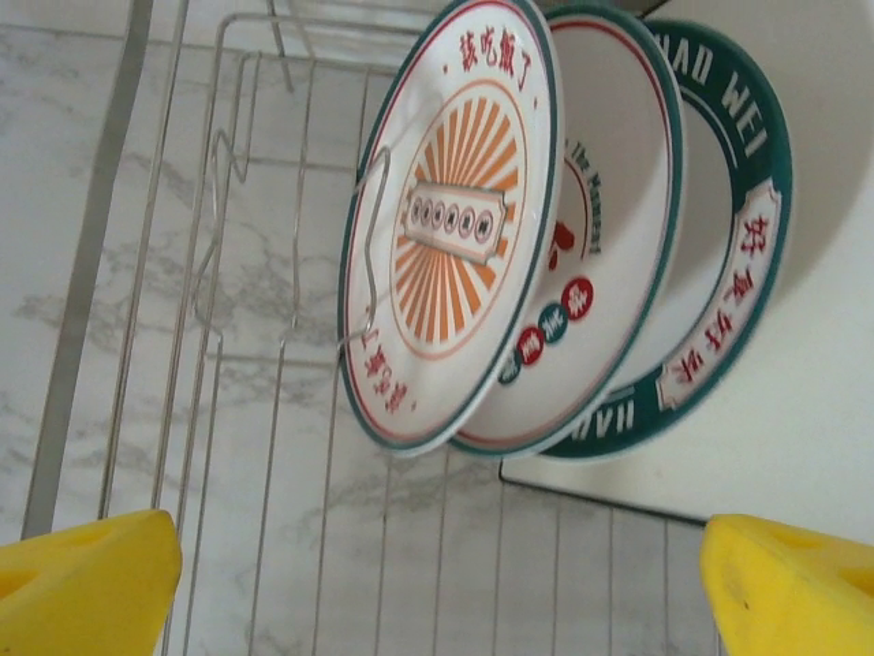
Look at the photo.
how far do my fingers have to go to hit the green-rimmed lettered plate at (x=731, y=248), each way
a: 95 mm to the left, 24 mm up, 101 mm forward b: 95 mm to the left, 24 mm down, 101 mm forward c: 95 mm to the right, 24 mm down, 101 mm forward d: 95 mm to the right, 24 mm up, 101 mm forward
d
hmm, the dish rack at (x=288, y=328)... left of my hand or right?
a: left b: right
a
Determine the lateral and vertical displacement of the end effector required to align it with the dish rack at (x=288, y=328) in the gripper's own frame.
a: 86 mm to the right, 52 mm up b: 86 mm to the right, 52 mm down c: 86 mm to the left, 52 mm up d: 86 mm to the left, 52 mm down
d
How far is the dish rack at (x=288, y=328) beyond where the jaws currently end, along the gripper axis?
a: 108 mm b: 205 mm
b
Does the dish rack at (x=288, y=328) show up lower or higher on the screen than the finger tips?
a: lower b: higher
b
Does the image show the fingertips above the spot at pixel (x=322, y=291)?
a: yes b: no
b
